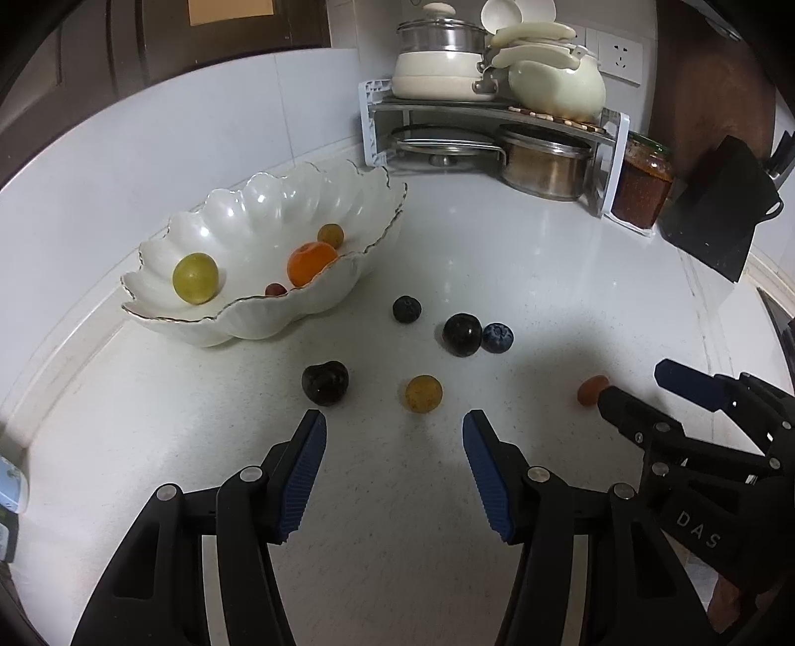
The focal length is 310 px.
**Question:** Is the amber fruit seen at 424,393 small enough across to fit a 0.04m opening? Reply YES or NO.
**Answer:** YES.

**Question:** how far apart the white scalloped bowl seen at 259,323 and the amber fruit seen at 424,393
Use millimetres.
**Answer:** 111mm.

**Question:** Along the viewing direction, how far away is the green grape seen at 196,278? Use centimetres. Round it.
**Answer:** 23cm.

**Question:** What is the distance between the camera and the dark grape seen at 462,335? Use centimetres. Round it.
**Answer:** 20cm.

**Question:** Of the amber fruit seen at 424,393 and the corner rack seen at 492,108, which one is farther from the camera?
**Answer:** The corner rack.

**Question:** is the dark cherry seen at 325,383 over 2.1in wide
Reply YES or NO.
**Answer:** NO.

